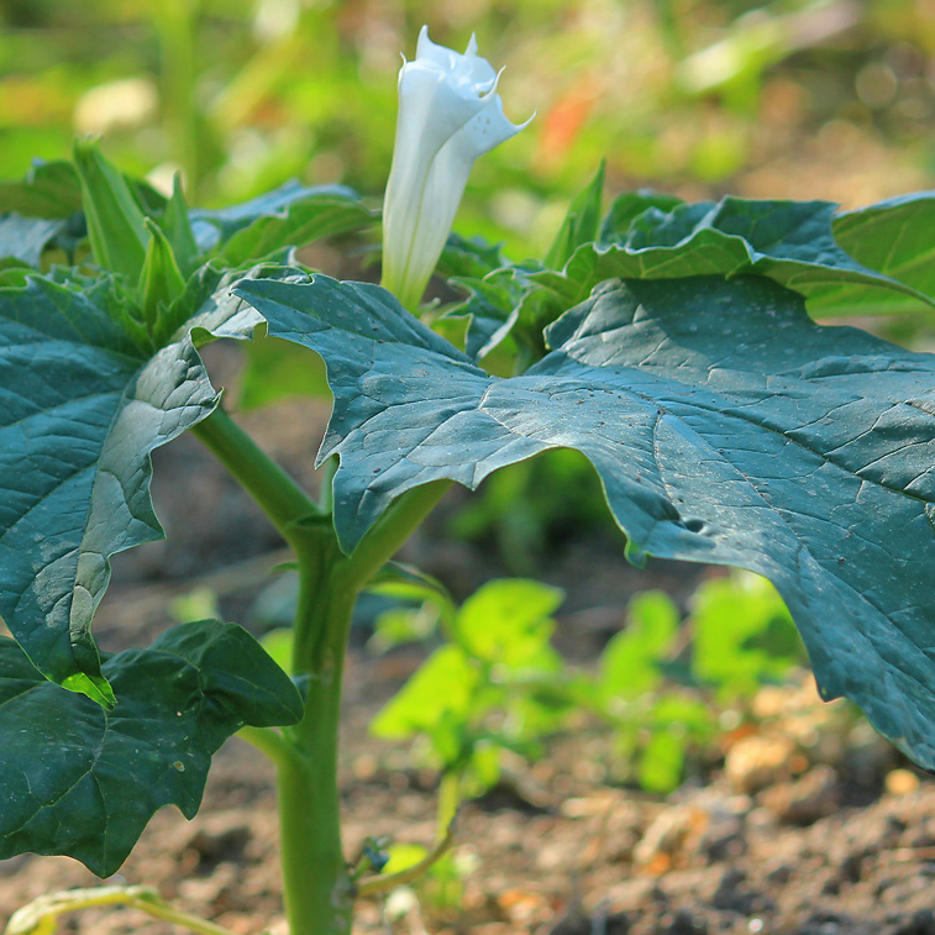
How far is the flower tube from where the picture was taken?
47.1 centimeters from the camera.

